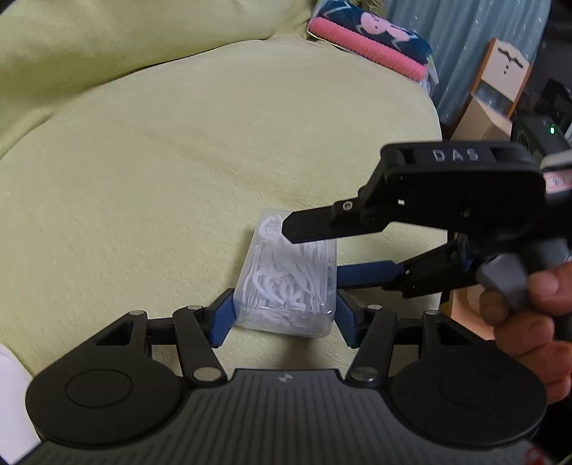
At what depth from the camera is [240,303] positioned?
13.7 cm

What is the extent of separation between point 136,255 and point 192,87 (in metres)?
0.341

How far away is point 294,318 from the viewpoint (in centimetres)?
13.6

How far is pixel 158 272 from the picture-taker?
17.7 cm

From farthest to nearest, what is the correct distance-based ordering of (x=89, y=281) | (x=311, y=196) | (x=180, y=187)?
(x=311, y=196), (x=180, y=187), (x=89, y=281)

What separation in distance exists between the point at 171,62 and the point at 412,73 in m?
0.884

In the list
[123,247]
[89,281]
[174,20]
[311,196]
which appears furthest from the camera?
[174,20]

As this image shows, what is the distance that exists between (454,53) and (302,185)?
1978mm

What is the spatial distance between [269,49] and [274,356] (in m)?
0.728

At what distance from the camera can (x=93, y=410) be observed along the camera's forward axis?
0.038m

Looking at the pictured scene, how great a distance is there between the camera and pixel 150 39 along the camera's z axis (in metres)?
0.379

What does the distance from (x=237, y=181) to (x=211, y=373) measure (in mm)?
221

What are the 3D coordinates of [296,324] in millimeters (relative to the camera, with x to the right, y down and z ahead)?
(5, 49, 138)

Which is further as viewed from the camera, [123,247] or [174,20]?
[174,20]

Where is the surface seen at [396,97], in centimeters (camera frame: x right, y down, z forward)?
(27.0, -33.7, 56.3)

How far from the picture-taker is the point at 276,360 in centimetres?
15.4

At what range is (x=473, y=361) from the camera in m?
0.056

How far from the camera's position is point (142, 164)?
249 mm

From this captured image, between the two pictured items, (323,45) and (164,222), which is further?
(323,45)

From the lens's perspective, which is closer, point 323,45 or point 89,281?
point 89,281

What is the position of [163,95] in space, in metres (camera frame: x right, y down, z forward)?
(-0.201, -0.223, 0.359)

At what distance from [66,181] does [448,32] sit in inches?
85.48

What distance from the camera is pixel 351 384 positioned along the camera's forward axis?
0.059 m
